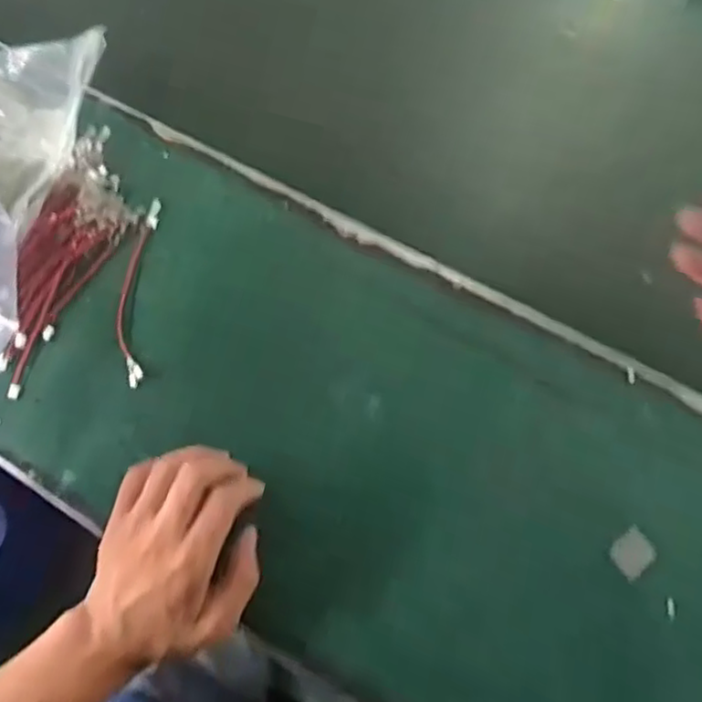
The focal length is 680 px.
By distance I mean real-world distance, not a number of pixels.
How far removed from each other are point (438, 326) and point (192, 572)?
24.9cm

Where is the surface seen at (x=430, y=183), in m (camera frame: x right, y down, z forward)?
(0.113, -0.258, 1.023)

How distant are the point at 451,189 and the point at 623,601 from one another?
65.9cm

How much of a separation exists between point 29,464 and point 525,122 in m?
0.79

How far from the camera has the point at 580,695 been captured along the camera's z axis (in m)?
0.48

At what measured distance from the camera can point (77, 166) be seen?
494mm

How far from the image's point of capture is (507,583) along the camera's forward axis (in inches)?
19.87

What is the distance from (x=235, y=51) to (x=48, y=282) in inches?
25.24

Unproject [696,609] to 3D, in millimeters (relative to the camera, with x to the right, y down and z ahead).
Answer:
(203, 150, 492)

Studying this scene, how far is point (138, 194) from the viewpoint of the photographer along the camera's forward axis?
51.1 cm

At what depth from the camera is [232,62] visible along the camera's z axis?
3.188 feet

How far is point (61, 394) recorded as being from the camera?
18.59 inches

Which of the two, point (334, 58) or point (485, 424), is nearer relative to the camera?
point (485, 424)

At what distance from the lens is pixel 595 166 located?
93.5 centimetres

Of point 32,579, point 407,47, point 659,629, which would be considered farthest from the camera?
point 407,47

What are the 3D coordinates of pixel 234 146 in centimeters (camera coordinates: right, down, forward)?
(-18.6, -32.6, 101.4)

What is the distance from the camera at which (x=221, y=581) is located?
437 millimetres

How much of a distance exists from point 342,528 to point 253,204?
10.04 inches

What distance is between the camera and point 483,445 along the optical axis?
0.52 m

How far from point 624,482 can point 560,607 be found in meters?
0.09

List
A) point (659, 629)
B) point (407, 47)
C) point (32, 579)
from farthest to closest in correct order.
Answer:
point (407, 47) → point (32, 579) → point (659, 629)

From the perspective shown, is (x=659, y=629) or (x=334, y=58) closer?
(x=659, y=629)
